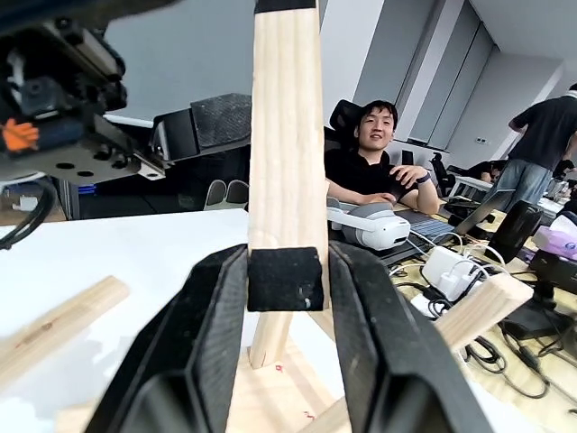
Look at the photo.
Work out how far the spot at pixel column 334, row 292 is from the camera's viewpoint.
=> 3 in
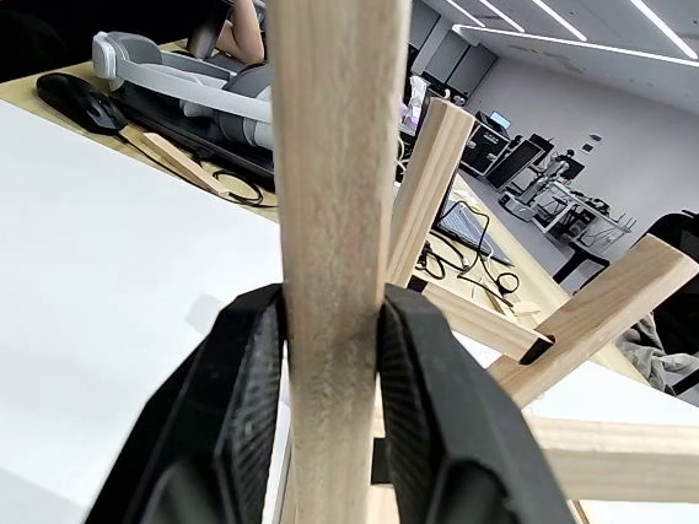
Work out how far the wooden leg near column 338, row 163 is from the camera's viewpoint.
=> 3 in
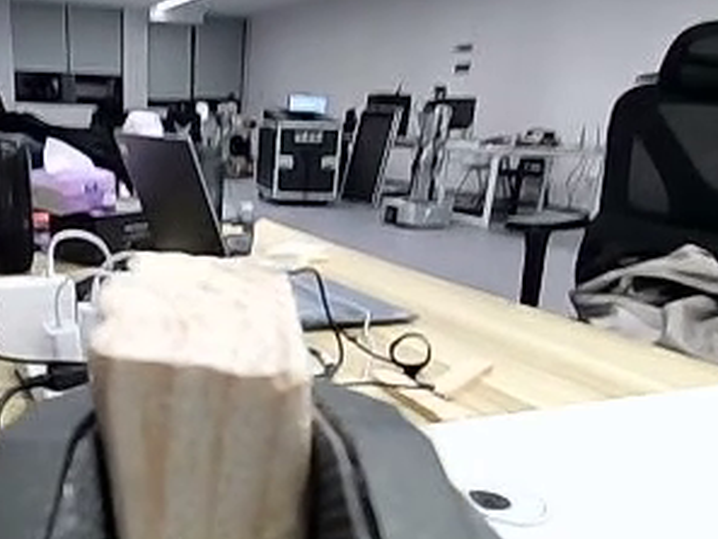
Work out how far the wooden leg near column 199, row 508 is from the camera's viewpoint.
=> 3 in
